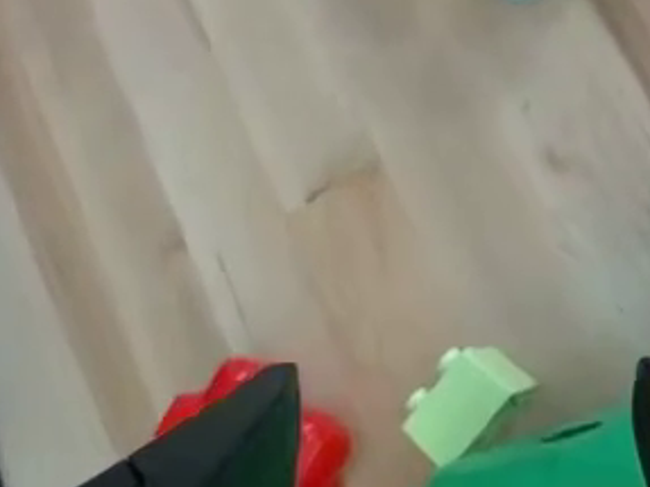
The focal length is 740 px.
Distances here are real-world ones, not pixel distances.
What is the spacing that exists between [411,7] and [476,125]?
5.1 cm

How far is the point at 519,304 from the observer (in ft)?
0.776

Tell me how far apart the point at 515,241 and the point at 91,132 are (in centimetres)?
19.5

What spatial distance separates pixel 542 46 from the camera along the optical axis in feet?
0.785

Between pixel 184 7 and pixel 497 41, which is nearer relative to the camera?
pixel 497 41

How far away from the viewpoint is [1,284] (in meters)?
0.357

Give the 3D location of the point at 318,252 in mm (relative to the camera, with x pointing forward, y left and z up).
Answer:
(276, 2, -3)

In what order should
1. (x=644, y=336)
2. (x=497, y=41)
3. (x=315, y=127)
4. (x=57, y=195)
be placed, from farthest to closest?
(x=57, y=195), (x=315, y=127), (x=497, y=41), (x=644, y=336)

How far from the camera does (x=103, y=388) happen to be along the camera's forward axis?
1.059 feet

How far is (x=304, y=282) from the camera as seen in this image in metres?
0.278

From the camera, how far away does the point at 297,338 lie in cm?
27.7

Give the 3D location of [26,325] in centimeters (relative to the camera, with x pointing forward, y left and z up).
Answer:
(34.8, 13.3, -3.7)

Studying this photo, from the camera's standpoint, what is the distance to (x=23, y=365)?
1.137 ft

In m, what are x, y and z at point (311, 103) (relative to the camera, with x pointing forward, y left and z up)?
(0.282, 0.004, 0.052)

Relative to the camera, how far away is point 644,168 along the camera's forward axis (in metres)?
0.220

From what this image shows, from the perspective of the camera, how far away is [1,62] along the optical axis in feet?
1.207

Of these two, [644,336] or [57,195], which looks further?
[57,195]

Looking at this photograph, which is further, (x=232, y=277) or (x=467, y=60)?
(x=232, y=277)

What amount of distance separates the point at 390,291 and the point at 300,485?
73 millimetres

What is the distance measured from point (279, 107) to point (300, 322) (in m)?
0.082

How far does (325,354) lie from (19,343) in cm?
15.8

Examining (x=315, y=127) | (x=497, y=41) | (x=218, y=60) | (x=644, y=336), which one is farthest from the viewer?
(x=218, y=60)

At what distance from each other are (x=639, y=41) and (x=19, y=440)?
30.5cm
